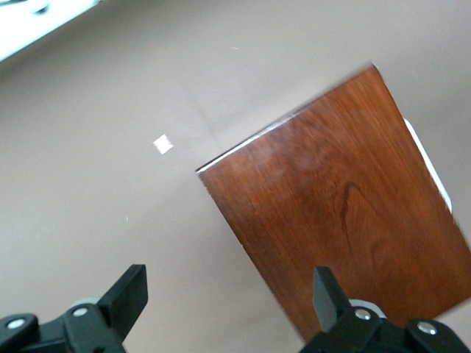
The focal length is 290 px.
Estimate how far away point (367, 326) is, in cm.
9.9
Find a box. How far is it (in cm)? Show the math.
Pixel: (354, 199)
Edge pixels: (262, 276), (430, 175)
Span in the image = sqrt((430 - 262)**2 + (276 - 175)**2) = 196 px
Real span ~ 25.0 cm
Depth = focal length * real span / span in the image = 290 * 25.0 / 196 = 37.0 cm
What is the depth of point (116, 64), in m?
0.536
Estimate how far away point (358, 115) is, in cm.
35.0
